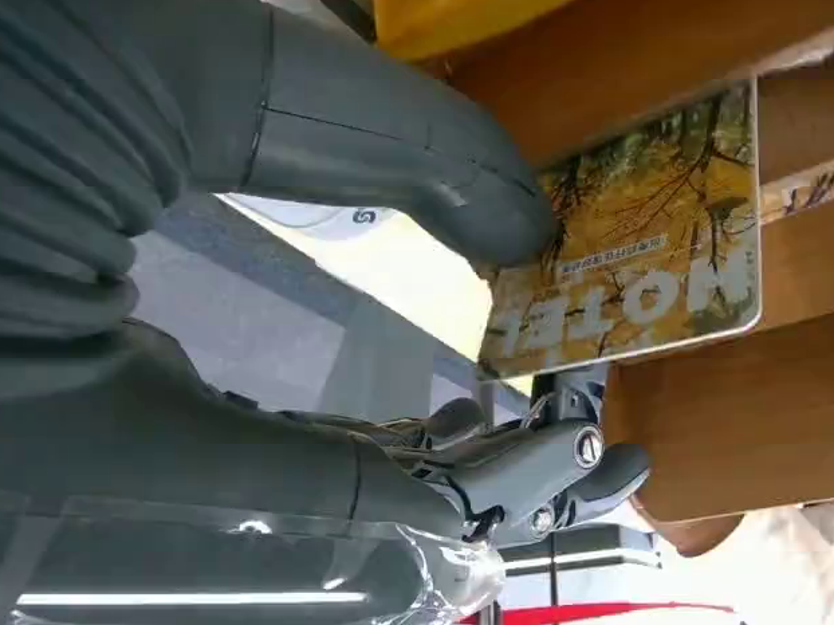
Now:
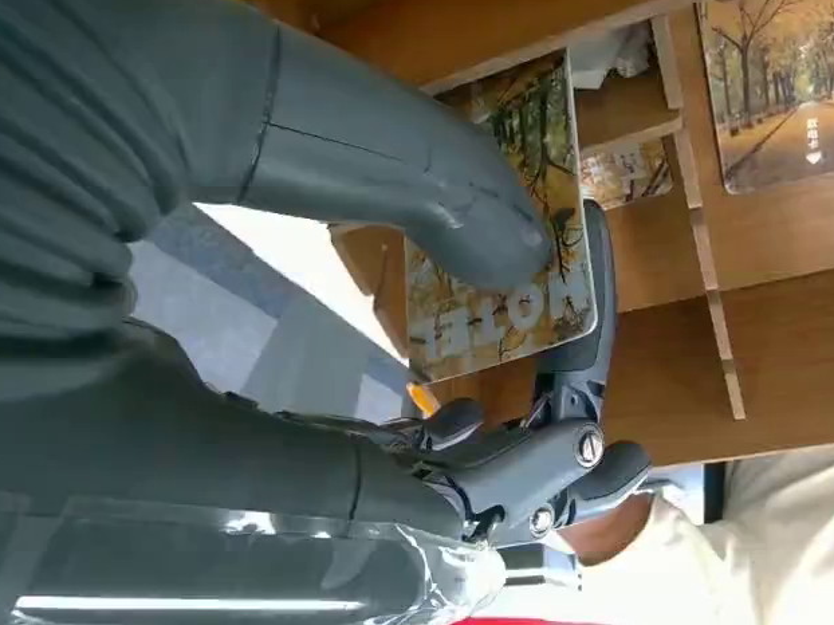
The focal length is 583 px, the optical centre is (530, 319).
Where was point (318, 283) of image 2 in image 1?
[420, 310]
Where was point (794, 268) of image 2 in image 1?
out of view
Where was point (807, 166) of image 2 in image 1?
out of view
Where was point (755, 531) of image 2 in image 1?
out of view
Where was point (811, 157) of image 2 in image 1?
out of view
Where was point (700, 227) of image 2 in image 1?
out of view
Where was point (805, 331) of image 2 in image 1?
out of view
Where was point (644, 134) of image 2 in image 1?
out of view
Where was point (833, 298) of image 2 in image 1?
out of view
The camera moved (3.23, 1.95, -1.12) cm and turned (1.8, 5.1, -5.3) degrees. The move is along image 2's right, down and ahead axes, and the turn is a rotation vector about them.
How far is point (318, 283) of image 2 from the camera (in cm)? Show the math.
Same point in image 1: (420, 310)
Lens distortion: small
With the camera's turn undone = (420, 310) rotated by (-1.8, -5.1, 5.3) degrees = (366, 316)
Shift in x = 366 − 318 = 48 px
Pixels from centre = 366 − 530 = -164 px
Depth = (focal length × move right − pixels from centre × move ahead) / shift = (583 × 3.23 − (-164) × (-1.12)) / 48 = (1883.09 − 183.68) / 48 = 1699.41 / 48 = 35.4 cm
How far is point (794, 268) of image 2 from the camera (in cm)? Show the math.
Same point in image 1: out of view, so can't triangulate
Estimated depth ≈ 20.9 cm
